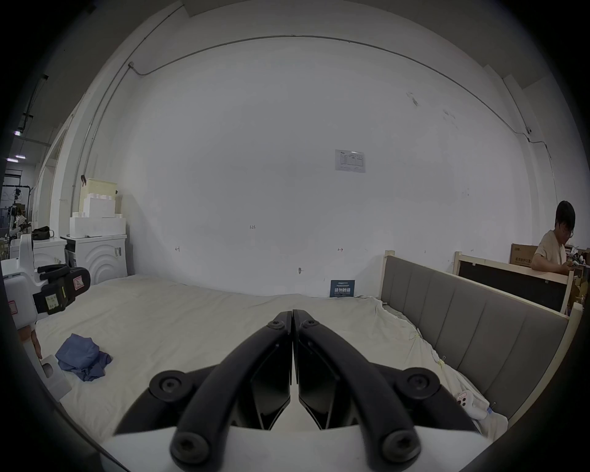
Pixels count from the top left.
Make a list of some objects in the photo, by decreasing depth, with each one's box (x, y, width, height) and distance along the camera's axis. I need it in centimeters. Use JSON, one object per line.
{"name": "dark blue sign", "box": [330, 280, 25, 17], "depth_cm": 118.4}
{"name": "white paper notice", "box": [335, 150, 30, 23], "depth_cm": 114.6}

